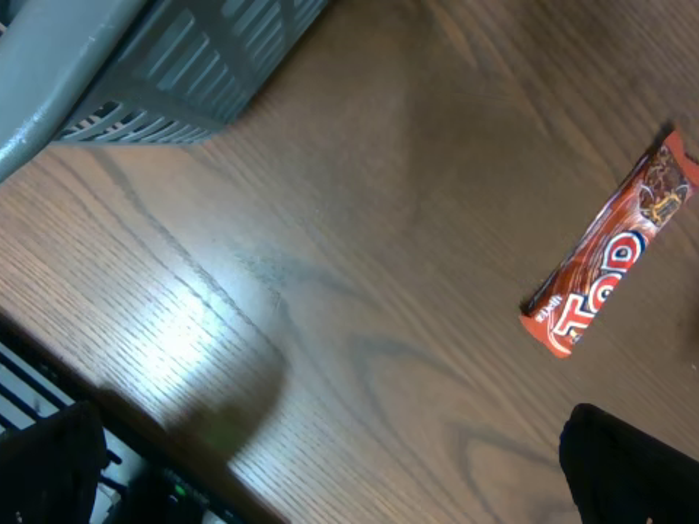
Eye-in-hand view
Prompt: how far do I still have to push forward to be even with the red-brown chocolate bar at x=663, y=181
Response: 0.272 m.

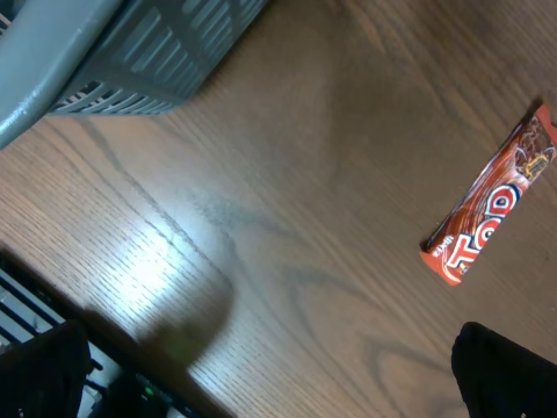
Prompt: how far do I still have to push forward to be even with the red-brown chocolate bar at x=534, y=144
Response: 0.271 m.

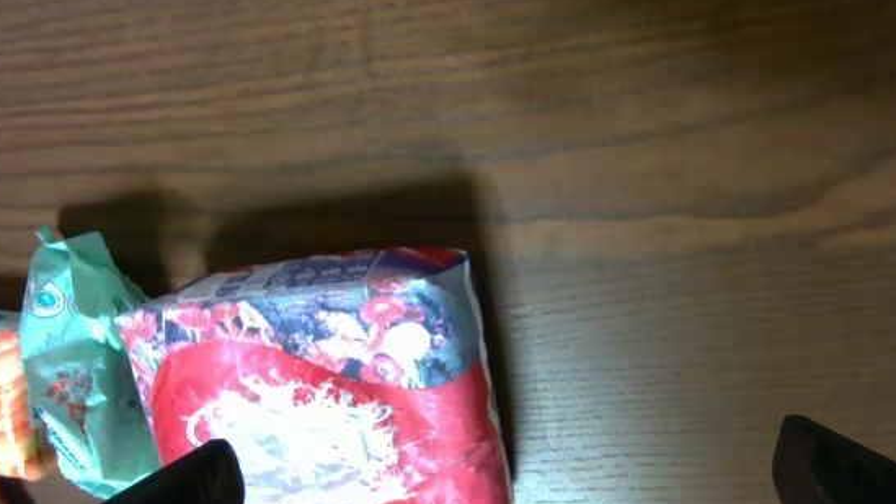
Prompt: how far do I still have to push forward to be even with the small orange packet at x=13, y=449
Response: 0.112 m.

